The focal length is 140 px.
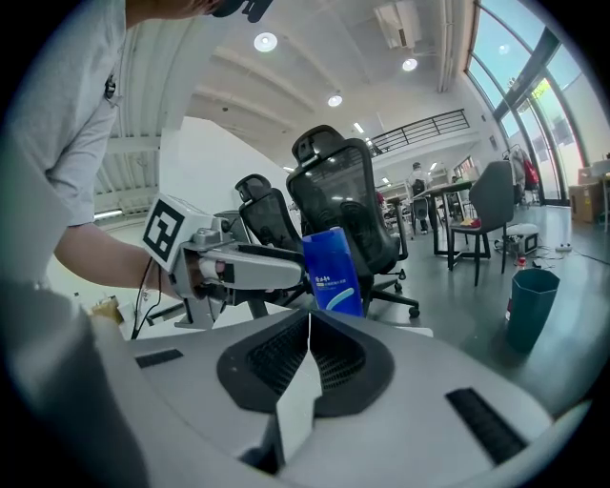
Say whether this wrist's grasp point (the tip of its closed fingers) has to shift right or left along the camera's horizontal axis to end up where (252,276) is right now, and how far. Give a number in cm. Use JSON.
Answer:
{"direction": "left", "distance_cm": 4.8}

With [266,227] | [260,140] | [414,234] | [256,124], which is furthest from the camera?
[260,140]

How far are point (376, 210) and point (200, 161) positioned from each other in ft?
10.168

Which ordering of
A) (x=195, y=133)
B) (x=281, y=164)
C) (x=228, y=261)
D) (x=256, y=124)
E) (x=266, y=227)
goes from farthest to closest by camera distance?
(x=281, y=164), (x=256, y=124), (x=195, y=133), (x=266, y=227), (x=228, y=261)

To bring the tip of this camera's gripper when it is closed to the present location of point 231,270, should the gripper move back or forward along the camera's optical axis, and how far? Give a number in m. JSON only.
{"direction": "forward", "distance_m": 0.020}

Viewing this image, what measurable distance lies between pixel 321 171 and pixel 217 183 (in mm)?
2605

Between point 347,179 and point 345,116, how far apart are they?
647.9cm

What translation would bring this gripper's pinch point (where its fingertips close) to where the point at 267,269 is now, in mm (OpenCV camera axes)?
(-33, -24, 26)

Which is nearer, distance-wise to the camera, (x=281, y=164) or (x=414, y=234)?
(x=414, y=234)

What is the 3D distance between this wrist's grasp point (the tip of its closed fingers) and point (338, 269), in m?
0.065

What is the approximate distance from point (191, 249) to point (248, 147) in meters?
4.012

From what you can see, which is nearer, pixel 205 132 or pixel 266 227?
pixel 266 227

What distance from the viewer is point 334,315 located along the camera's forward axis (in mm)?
94

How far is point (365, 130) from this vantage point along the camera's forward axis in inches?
193.52

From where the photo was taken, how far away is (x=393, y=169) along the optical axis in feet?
16.011

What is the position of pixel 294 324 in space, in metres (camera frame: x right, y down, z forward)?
(-0.009, 0.055, 0.084)

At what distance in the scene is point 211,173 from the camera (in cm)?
230.1

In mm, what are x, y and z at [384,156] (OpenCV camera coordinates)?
(2754, -3037, 4510)

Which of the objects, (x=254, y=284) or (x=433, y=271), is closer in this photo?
(x=254, y=284)

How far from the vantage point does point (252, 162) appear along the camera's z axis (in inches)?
121.84

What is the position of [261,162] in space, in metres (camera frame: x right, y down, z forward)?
(-1.228, -1.975, 3.335)

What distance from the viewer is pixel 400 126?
4.094m

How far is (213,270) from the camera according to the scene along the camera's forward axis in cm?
12.7

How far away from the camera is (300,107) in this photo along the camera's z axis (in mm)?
4798

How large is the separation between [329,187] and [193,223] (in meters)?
0.681

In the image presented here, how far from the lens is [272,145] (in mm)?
6411

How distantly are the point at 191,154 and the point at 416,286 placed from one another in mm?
3788
